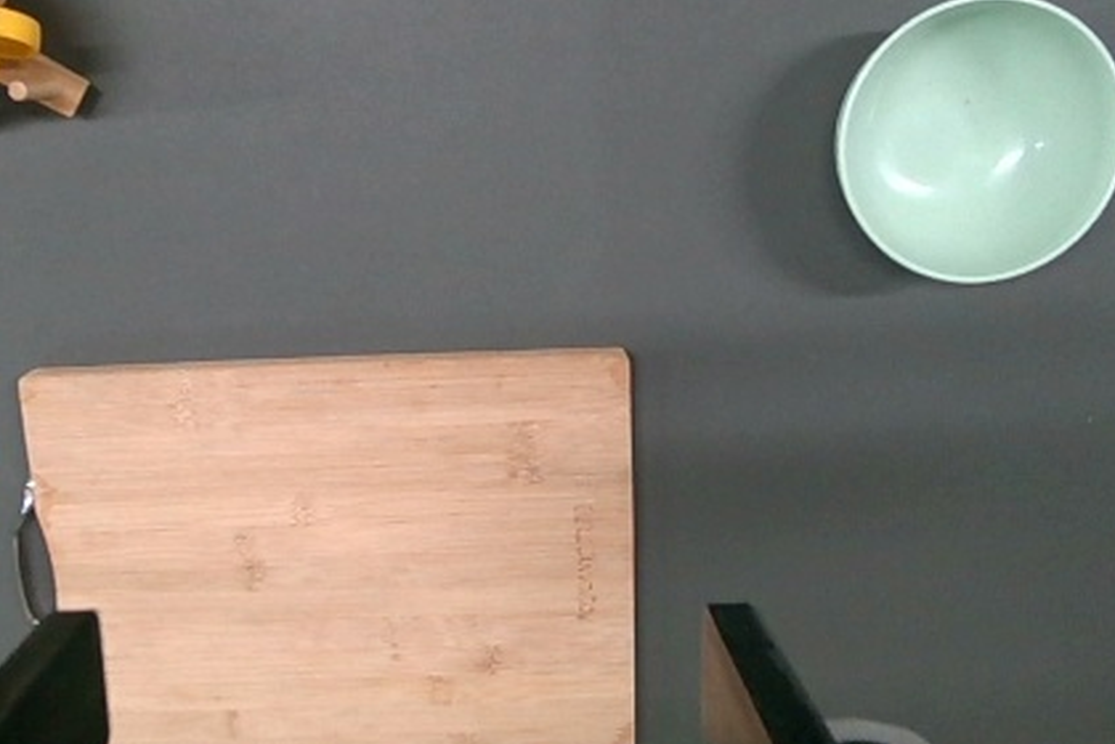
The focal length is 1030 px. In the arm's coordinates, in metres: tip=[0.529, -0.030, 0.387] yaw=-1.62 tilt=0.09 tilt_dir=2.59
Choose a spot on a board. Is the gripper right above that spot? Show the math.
Board: pixel (338, 559)
Where the gripper would land: (485, 280)
Offset right in the picture ≈ -0.083 m
Offset up in the picture ≈ -0.155 m
Picture right, in the arm's axes = (cos(yaw), sin(yaw)) = (cos(-1.62), sin(-1.62)) = (-0.049, -0.999)
Picture up, in the arm's axes = (-sin(yaw), cos(yaw)) = (0.999, -0.049)
Move = offset right × picture right + offset up × picture up = -0.083 × (-0.049, -0.999) + (-0.155) × (0.999, -0.049) = (-0.151, 0.091) m
New position = tip + move = (0.529, -0.030) + (-0.151, 0.091) = (0.378, 0.061) m
Distance to move = √((-0.151)² + 0.091²) = 0.176 m
Lined up (within 0.02 m)? 0.176 ≥ 0.02, so no
